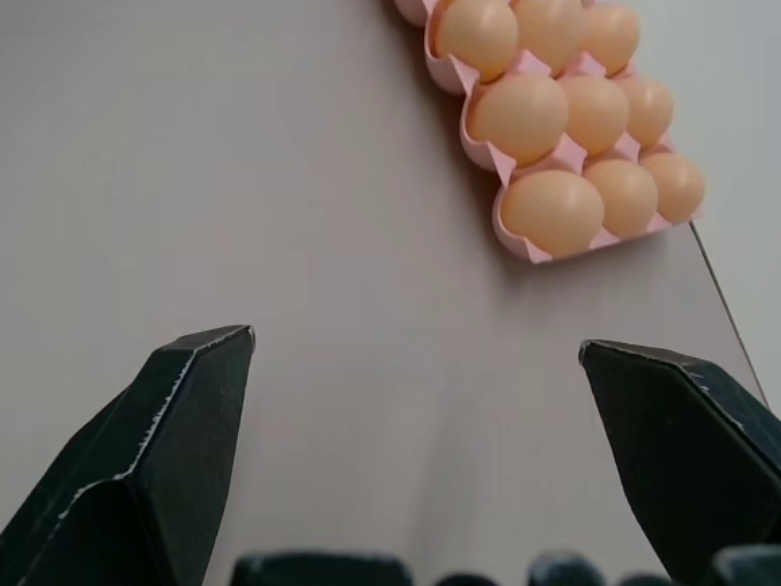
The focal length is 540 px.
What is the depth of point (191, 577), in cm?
6.8
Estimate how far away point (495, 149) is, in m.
0.238
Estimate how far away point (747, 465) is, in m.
0.061
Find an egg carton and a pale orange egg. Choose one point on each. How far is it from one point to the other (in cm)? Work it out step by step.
Egg carton: pixel (451, 73), depth ≈ 24.4 cm
Pale orange egg: pixel (626, 187), depth ≈ 24.6 cm
Gap across the image ≈ 9.6 cm
Depth gap = 24.6 - 24.4 = 0.2 cm
Distance = √(gap across the image² + depth gap²) = √(9.6² + 0.2²) = 9.6 cm
